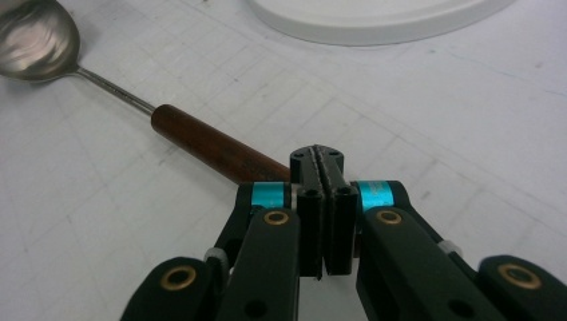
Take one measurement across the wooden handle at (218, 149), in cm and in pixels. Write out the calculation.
True size ≈ 1.7 cm
Edges: (209, 167), (226, 135)
Size in the image = √((226 - 209)² + (167 - 135)²) = 36 px
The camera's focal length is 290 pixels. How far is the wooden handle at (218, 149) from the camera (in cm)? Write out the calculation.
Distance from the camera = focal length × true size / size in the image = 290 × 1.7 / 36 = 13.7 cm
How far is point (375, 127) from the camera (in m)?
0.139
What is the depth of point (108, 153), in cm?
17.1
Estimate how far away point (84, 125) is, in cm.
19.0
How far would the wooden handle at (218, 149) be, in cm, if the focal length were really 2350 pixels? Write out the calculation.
Distance from the camera = focal length × true size / size in the image = 2350 × 1.7 / 36 = 111.0 cm
